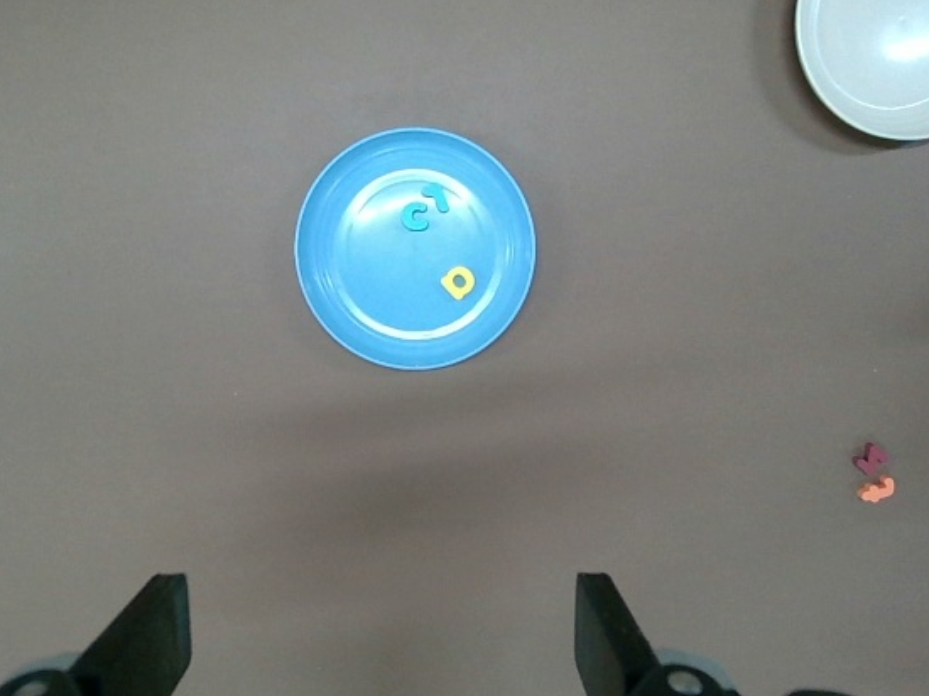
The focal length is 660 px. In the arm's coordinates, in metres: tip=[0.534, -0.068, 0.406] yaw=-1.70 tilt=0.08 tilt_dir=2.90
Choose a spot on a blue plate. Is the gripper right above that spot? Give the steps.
Blue plate: at (414, 227)
Spot straight below the gripper: (418, 332)
Offset right in the picture ≈ -0.002 m
Offset up in the picture ≈ 0.090 m
Picture right, in the arm's axes = (cos(yaw), sin(yaw)) = (cos(-1.70), sin(-1.70)) = (-0.129, -0.992)
Picture up, in the arm's axes = (-sin(yaw), cos(yaw)) = (0.992, -0.129)
Move = offset right × picture right + offset up × picture up = -0.002 × (-0.129, -0.992) + 0.090 × (0.992, -0.129) = (0.090, -0.010) m
Goal = tip + move = (0.534, -0.068) + (0.090, -0.010) = (0.624, -0.078) m
Distance to move = √(0.090² + (-0.010)²) = 0.091 m
Lined up (within 0.02 m)? 0.091 ≥ 0.02, so no
